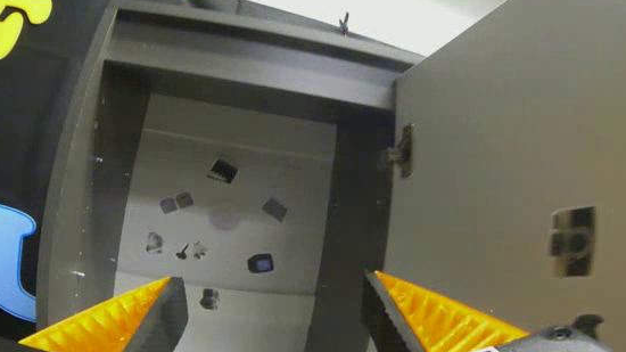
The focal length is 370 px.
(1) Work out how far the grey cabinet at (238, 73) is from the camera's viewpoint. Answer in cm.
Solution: Close to 36.9 cm.
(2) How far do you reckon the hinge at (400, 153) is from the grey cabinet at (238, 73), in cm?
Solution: Approximately 19.6 cm.
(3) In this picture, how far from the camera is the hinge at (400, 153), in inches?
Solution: It's 15.3 in away.
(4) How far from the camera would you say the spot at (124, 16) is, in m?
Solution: 0.316 m, roughly.
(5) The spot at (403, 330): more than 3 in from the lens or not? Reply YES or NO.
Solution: YES
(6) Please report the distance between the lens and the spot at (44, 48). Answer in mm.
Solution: Depth: 570 mm.
